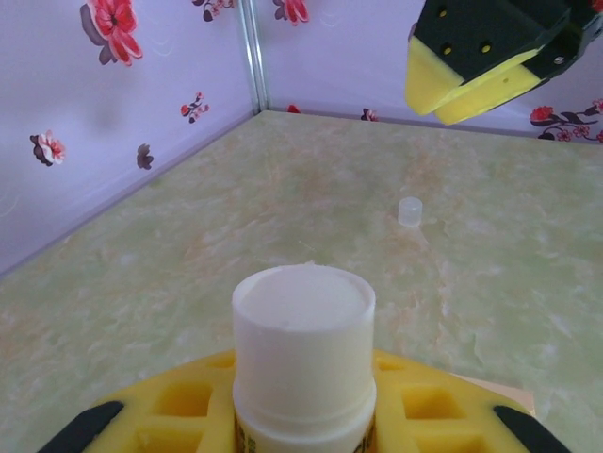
[request] Can you tell how far the upright white glue stick at (303,359) is from the camera?
Options: 1.3 inches | 2.1 inches
[reply] 2.1 inches
[request] Can you tell how far the spot at pixel (120,107) is from the camera?
Options: 4.8 inches | 10.2 inches | 21.6 inches
[reply] 21.6 inches
[request] Length of the straight line joining the spot at pixel (355,57) and the upright white glue stick at (303,359)?
Options: 28.2 inches | 40.6 inches
[reply] 28.2 inches
[request] Give me the range from the camera to the spot at pixel (238,260).
Options: 1.7 inches | 3.6 inches | 16.1 inches | 7.6 inches
[reply] 16.1 inches
[request] Compute the depth of the spot at pixel (434,78) in camera coordinates.
Options: 4.4 inches | 20.4 inches | 7.4 inches | 12.3 inches
[reply] 7.4 inches
[request] What's the depth of the spot at pixel (97,410) in this frame?
Options: 2.5 inches | 1.3 inches
[reply] 2.5 inches
[request] Tell me the distance from the viewpoint to the spot at pixel (578,205).
Options: 16.7 inches | 1.9 inches | 3.9 inches | 8.1 inches
[reply] 16.7 inches
